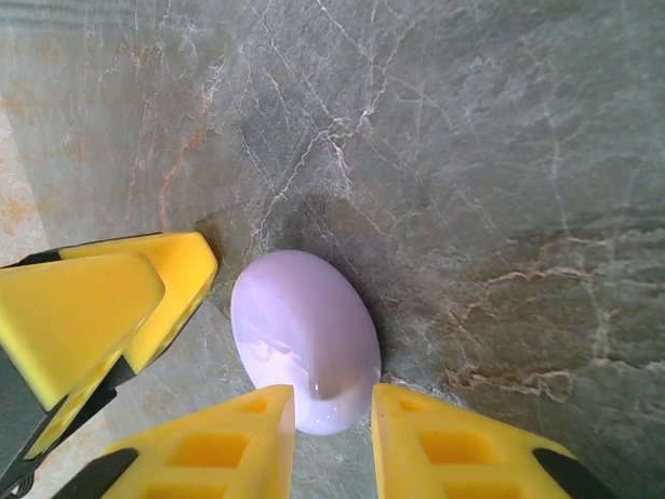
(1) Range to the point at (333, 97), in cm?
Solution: 9.6
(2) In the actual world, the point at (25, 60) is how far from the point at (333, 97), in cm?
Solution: 37.5
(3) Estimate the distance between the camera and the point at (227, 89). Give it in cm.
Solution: 12.7
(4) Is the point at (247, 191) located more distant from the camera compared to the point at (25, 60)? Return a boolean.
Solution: false
